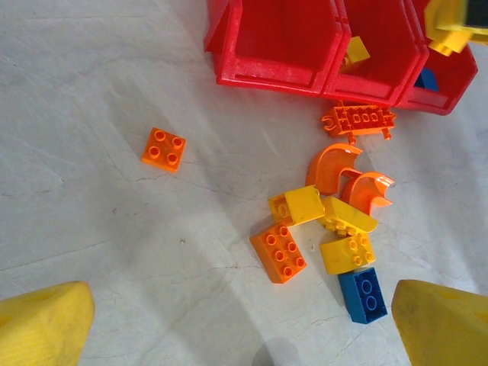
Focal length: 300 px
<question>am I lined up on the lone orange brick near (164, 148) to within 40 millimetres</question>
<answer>no</answer>
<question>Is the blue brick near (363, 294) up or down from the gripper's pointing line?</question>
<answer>down</answer>
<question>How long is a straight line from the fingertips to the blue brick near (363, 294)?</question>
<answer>about 252 millimetres</answer>
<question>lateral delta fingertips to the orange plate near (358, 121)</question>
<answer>right by 142 millimetres</answer>
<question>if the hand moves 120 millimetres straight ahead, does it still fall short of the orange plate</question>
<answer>yes</answer>
